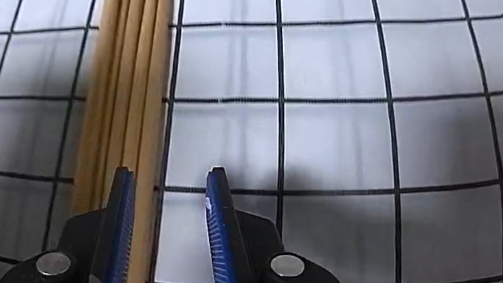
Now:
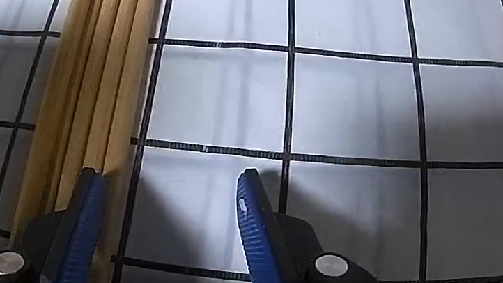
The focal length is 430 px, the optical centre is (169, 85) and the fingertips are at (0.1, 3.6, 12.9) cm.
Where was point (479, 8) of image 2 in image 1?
[449, 44]
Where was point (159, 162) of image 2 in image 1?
[177, 204]
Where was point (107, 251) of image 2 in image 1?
[140, 276]
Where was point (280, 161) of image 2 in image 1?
[275, 197]
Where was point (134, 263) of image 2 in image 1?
out of view
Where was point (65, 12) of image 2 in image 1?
[88, 77]
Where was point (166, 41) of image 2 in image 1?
[175, 100]
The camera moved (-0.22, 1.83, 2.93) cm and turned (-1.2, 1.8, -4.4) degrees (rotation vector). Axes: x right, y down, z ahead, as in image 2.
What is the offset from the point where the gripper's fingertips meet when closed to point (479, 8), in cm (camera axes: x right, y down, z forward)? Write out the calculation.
Same point in image 1: (449, 44)
Lens distortion: too large to triangulate
Depth: about 13.7 cm
Right of the camera: about 12.4 cm
Down from the camera: about -3.1 cm
Offset = (right, down, depth) - fingertips = (12.4, -3.1, 13.7) - (0.1, 3.6, 12.9) = (12.3, -6.7, 0.8) cm
If I closed now, would that point be between the fingertips? no
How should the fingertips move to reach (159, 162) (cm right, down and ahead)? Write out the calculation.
Same point in image 1: (177, 204)
Lens distortion: too large to triangulate
Depth: about 13.4 cm
Right of the camera = (x - centre x) * depth / focal length = (159 - 169) * 13.4 / 430 = -0.3 cm
Down from the camera = (y - centre y) * depth / focal length = (162 - 85) * 13.4 / 430 = 2.4 cm
Offset = (right, down, depth) - fingertips = (-0.3, 2.4, 13.4) - (0.1, 3.6, 12.9) = (-0.4, -1.2, 0.5) cm
If I closed now, would that point be between the fingertips? maybe
